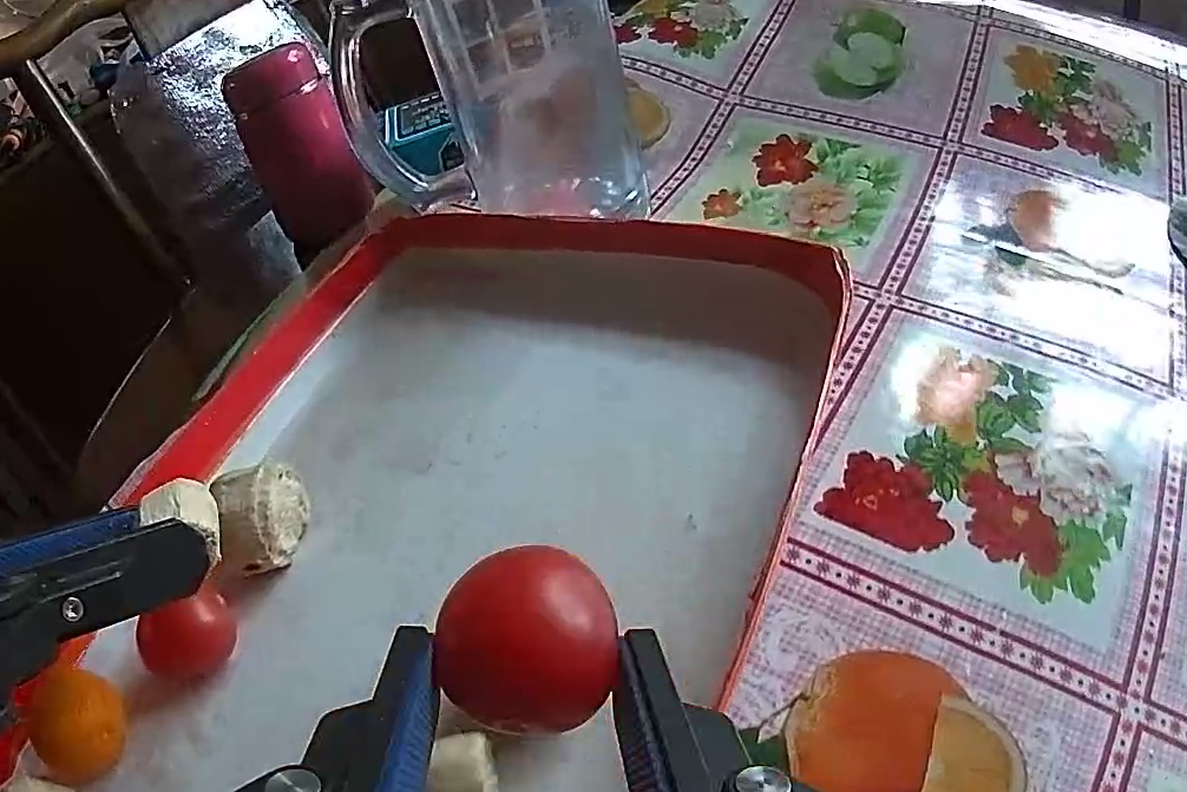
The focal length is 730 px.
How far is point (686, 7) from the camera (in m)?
0.386
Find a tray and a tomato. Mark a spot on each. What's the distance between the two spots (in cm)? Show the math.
Tray: pixel (621, 234), depth ≈ 26.9 cm
Tomato: pixel (526, 641), depth ≈ 11.0 cm
Difference in the image plane ≈ 12.1 cm
Depth difference = 26.9 - 11.0 = 15.9 cm
Straight-line distance = sqrt(difference in the image plane^2 + depth difference^2) = sqrt(12.1^2 + 15.9^2) = 20.0 cm
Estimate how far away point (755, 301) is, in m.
0.247
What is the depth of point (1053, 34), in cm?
28.1
